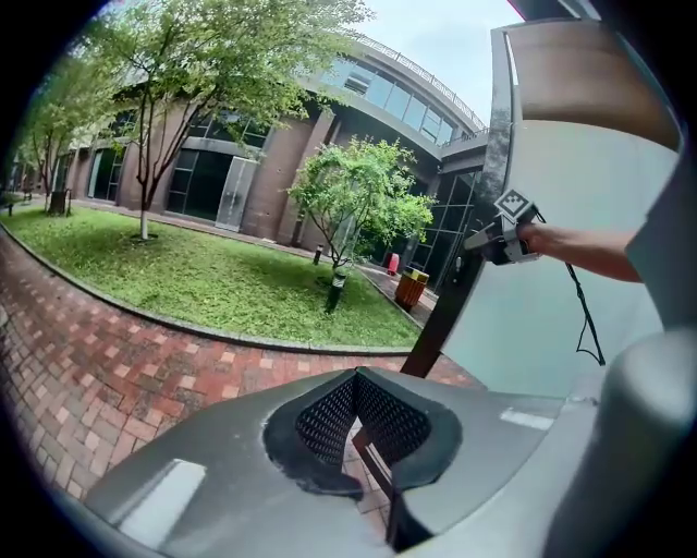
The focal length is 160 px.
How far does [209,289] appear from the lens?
5.257ft

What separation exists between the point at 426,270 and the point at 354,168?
17.618ft

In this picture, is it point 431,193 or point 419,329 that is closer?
point 419,329

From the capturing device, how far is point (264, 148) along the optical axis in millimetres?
4452

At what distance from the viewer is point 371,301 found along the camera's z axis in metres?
3.10

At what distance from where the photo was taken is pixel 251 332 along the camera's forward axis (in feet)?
4.24

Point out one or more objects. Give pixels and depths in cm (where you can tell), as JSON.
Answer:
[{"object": "orange bin", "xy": [412, 289], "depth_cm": 307.8}, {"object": "door", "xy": [545, 328]}]

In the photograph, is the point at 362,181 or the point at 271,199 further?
the point at 271,199

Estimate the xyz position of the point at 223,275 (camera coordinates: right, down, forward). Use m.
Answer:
(-1.844, -0.067, 2.029)

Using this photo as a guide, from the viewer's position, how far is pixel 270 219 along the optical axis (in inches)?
213.17

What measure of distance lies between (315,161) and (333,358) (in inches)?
109.99

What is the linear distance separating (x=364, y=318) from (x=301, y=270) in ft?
6.15

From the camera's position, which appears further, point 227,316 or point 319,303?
point 319,303

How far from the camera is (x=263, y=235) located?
552.0cm

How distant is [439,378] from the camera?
58.72 inches

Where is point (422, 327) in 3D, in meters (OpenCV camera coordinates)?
(1.204, 0.812, 2.601)

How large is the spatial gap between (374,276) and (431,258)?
2.66 m

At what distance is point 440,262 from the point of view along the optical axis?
5781 millimetres
